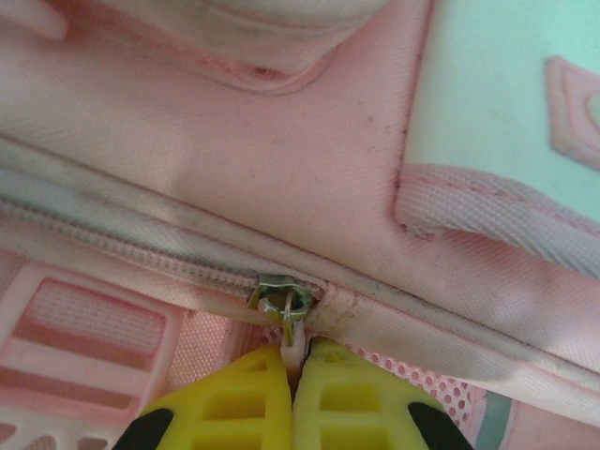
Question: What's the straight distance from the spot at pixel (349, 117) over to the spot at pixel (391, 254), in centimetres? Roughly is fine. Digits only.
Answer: 3

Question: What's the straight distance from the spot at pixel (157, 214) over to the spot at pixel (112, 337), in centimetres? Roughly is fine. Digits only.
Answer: 3

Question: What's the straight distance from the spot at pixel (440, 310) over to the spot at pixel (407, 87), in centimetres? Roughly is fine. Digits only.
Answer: 5

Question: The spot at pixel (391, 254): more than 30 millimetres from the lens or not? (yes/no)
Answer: yes

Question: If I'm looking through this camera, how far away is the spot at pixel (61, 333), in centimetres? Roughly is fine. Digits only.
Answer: 8

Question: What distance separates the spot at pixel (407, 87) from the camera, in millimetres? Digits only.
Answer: 82

